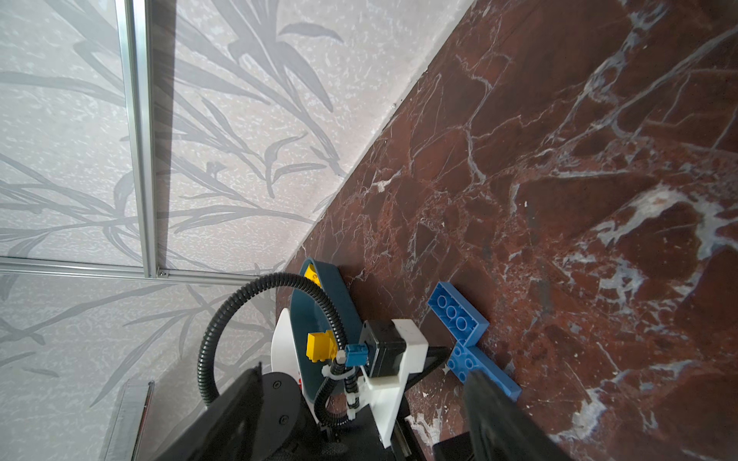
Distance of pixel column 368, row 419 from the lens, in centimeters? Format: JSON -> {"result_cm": 22.6}
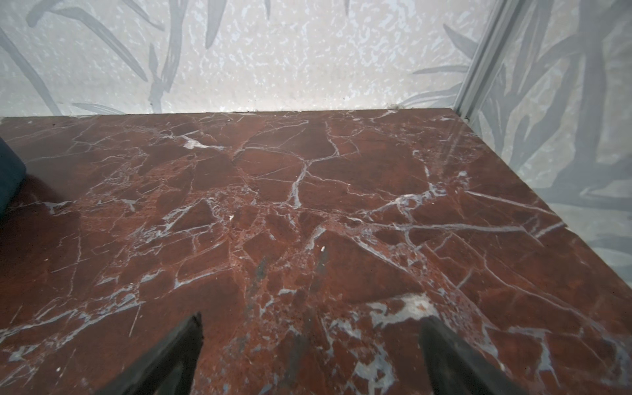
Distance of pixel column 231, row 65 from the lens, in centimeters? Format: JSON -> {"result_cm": 40.1}
